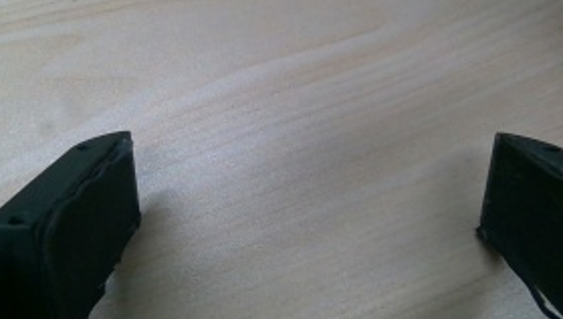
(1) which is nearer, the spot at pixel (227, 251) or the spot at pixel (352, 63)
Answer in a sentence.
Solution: Between the spot at pixel (352, 63) and the spot at pixel (227, 251), the nearer to the camera turns out to be the spot at pixel (227, 251).
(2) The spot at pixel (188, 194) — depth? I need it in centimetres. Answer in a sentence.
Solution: The spot at pixel (188, 194) sits 10.6 centimeters from the camera.
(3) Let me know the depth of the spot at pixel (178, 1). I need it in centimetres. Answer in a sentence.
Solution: The spot at pixel (178, 1) appears at a camera distance of 13.2 centimeters.
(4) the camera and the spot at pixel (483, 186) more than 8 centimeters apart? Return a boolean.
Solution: True
